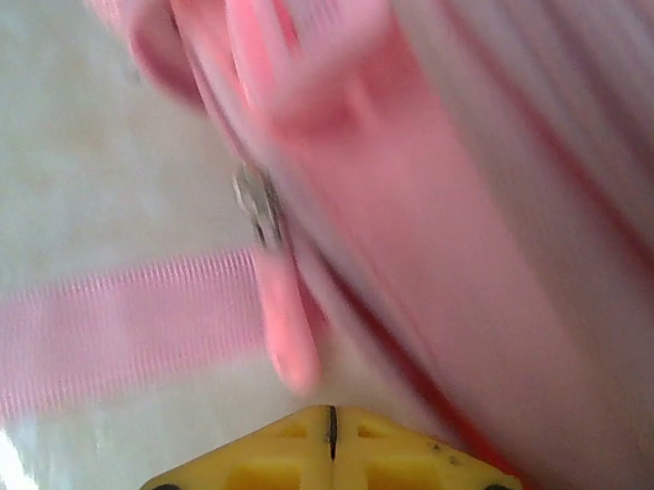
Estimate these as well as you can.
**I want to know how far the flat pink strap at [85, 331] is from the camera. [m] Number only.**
0.111

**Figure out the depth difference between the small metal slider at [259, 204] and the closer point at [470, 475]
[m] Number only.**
0.053

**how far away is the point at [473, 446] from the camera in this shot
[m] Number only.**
0.096

